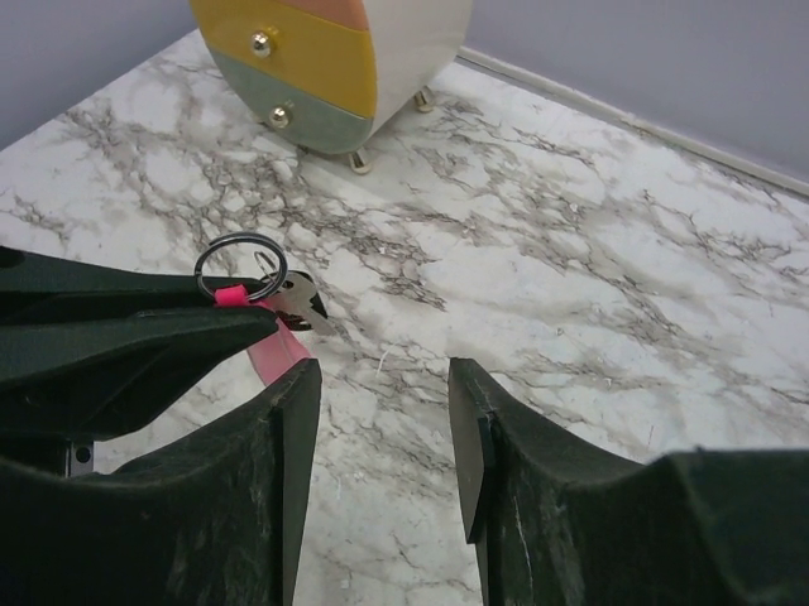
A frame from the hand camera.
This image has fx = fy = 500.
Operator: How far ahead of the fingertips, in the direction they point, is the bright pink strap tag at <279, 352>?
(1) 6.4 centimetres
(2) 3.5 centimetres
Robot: 2
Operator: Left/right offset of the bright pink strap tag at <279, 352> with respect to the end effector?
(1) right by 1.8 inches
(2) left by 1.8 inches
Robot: 2
